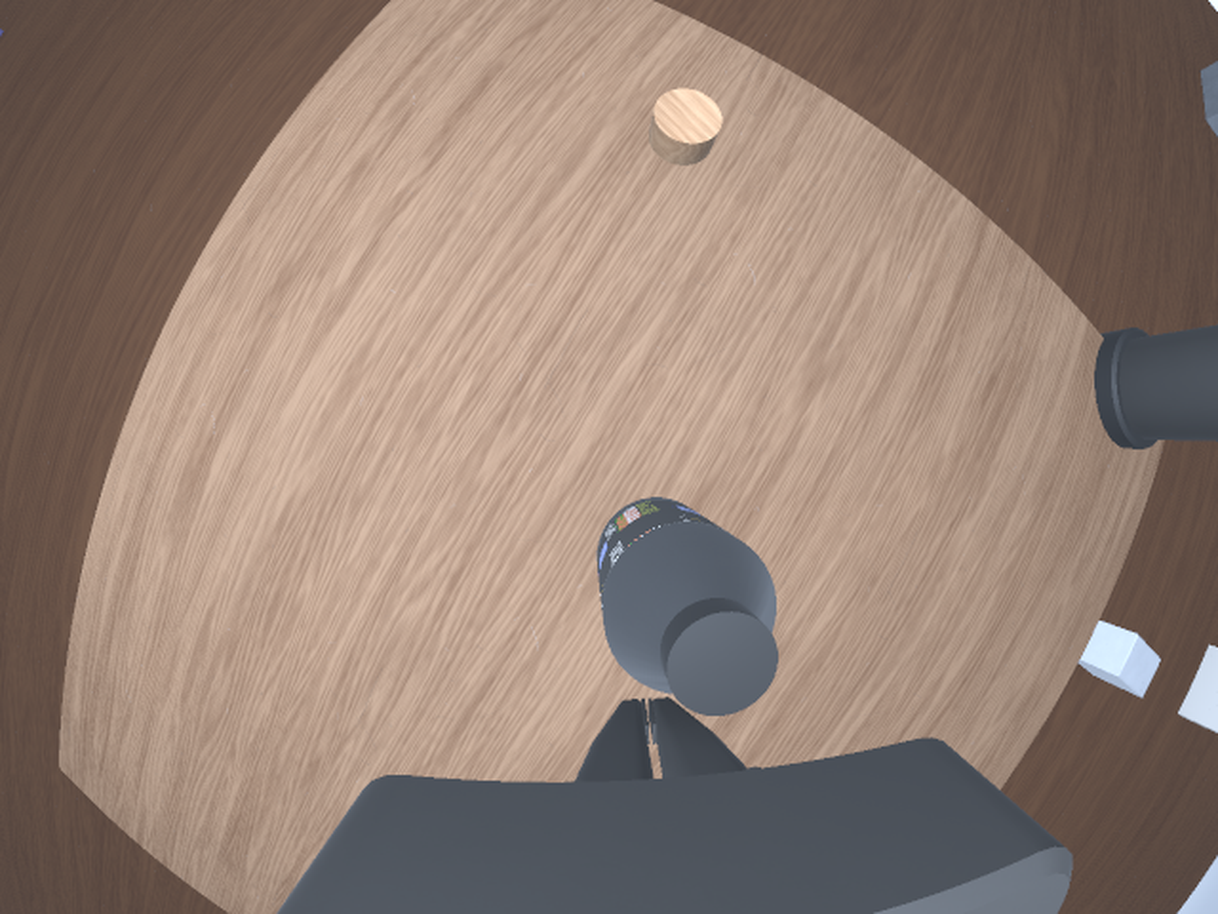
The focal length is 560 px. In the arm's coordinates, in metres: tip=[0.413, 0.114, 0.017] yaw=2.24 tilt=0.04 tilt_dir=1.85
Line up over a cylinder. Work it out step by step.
Cylinder: at (684, 126)
Spot straight below the gripper: (637, 667)
Offset right in the picture ≈ 0.041 m
Offset up in the picture ≈ 0.240 m
Picture right, in the arm's axes = (cos(yaw), sin(yaw)) = (cos(2.24), sin(2.24)) = (-0.620, 0.784)
Picture up, in the arm's axes = (-sin(yaw), cos(yaw)) = (-0.784, -0.620)
Move = offset right × picture right + offset up × picture up = 0.041 × (-0.620, 0.784) + 0.240 × (-0.784, -0.620) = (-0.214, -0.117) m
Goal = tip + move = (0.413, 0.114) + (-0.214, -0.117) = (0.199, -0.003) m
Length of the move = √((-0.214)² + (-0.117)²) = 0.244 m
Lined up to begin with (within 0.02 m)? 0.244 ≥ 0.02, so no
